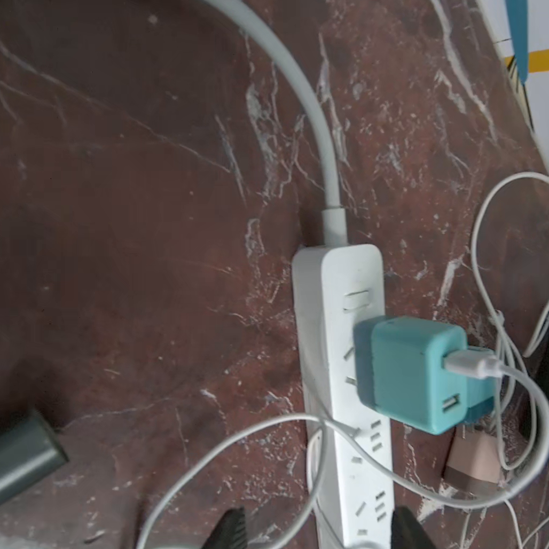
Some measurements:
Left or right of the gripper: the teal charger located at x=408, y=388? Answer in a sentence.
The side of the gripper that the teal charger located at x=408, y=388 is on is the right.

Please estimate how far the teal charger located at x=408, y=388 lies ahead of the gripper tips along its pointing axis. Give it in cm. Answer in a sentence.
The fingertips would come level with the teal charger located at x=408, y=388 after a forward move of 6.2cm.

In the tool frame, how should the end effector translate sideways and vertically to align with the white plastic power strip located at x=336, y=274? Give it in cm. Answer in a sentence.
The sideways and vertical offset from the gripper's axis to the white plastic power strip located at x=336, y=274 is 1.0cm to the right and 3.0cm up.

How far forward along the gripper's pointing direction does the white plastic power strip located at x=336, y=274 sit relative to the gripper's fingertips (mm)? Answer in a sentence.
In the pointing direction, the distance still to close between the jaws and the white plastic power strip located at x=336, y=274 is 96mm.

